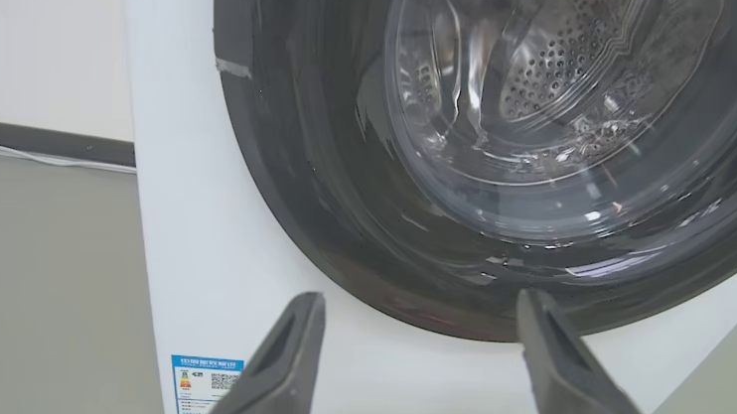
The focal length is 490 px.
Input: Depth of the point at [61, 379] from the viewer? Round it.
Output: 59 centimetres or so.
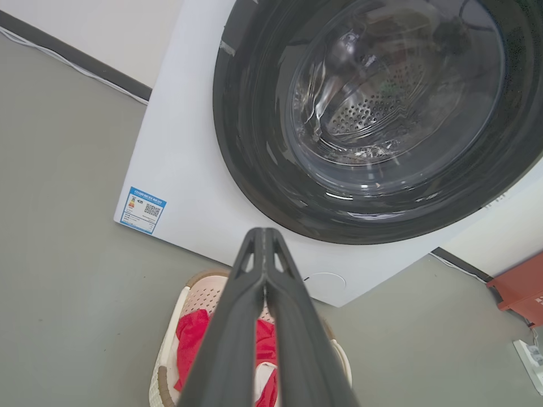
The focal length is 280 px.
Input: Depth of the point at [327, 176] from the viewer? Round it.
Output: 49 centimetres or so.
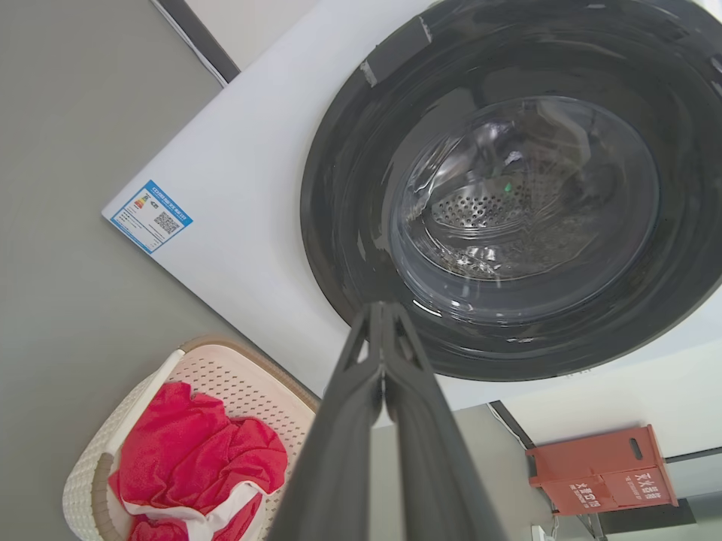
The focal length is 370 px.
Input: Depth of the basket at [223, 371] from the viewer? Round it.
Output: 48 centimetres or so.
